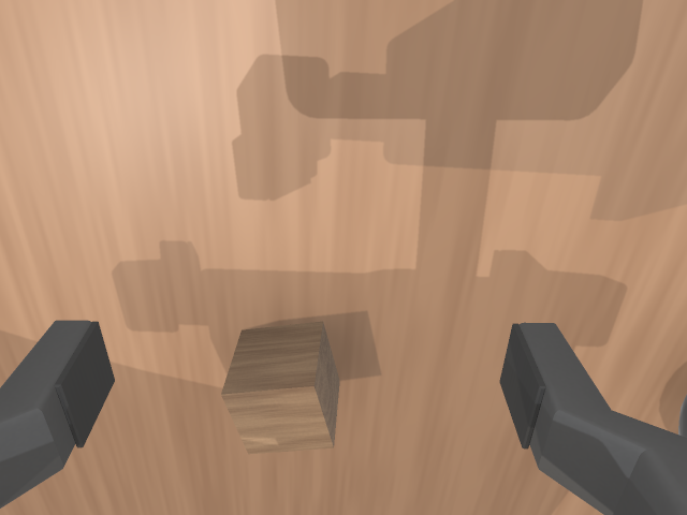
What distance is there between the cube near (283, 388) and pixel (308, 209)? A rough figure will do.

6 cm

Checking: how far is the cube near (283, 388) from my camera right now? A rough figure will do.

About 17 cm.

Say how far pixel (200, 47) is from pixel (646, 276). A rough figure will do.

I get 15 cm.

Give me the range from the camera to pixel (200, 47). A rough figure will do.

I'd estimate 14 cm.

How far does pixel (614, 21) lie from the point of view of this shot? A rough figure will do.

13 cm or so.

Is the distance from the camera to pixel (379, 414) greater than the distance to pixel (308, 209)?

yes

Pixel (646, 276) and pixel (160, 74): which of them is farther from the lens?

It would be pixel (646, 276).

Tell me if pixel (284, 270) is beyond 10 cm from the camera.

yes

